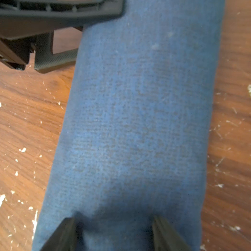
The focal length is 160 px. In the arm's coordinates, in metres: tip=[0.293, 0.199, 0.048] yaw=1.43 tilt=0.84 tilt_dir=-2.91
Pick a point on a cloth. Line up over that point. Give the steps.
Cloth: pixel (138, 115)
Going straight down, the gripper lands at: (102, 226)
Error right in the picture ≈ 0.027 m
Error up in the picture ≈ 0.058 m
Picture right, in the arm's axes = (cos(yaw), sin(yaw)) = (cos(1.43), sin(1.43)) = (0.140, 0.990)
Picture up, in the arm's axes = (-sin(yaw), cos(yaw)) = (-0.990, 0.140)
Move = error right × picture right + error up × picture up = 0.027 × (0.140, 0.990) + 0.058 × (-0.990, 0.140) = (-0.054, 0.035) m
New position = tip + move = (0.293, 0.199) + (-0.054, 0.035) = (0.239, 0.234) m
Length of the move = √((-0.054)² + 0.035²) = 0.064 m
Lined up before moving (within 0.02 m)? 0.064 ≥ 0.02, so no
